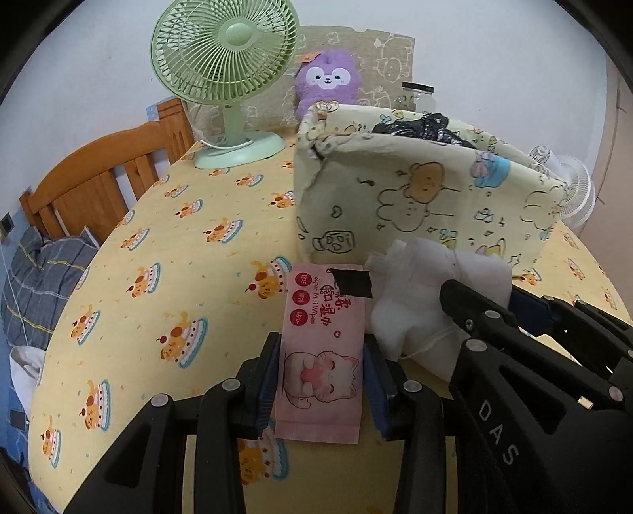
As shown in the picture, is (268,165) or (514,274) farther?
(268,165)

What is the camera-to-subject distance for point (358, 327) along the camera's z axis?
11.2 centimetres

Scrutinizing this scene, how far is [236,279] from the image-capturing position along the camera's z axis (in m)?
0.171

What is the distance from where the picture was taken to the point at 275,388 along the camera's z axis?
0.096 m

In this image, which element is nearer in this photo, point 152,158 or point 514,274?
point 514,274

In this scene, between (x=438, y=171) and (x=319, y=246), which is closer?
(x=438, y=171)

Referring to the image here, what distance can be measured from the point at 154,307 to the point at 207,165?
292 mm

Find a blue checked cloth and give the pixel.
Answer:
(36, 277)

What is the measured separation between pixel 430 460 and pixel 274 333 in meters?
0.088

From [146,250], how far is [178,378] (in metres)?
0.150

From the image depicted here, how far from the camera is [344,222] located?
12.4cm

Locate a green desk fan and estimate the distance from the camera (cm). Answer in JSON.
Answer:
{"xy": [226, 79], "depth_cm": 22.2}

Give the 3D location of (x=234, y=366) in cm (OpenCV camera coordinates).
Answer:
(-4.7, 5.1, 12.5)

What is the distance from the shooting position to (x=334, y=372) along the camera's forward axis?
103mm

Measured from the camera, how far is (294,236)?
0.206 meters

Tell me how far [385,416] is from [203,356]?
109mm

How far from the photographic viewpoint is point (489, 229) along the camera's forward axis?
0.126 meters

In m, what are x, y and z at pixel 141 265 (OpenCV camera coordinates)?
(-0.168, -0.011, 0.185)

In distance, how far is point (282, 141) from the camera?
1.330 feet
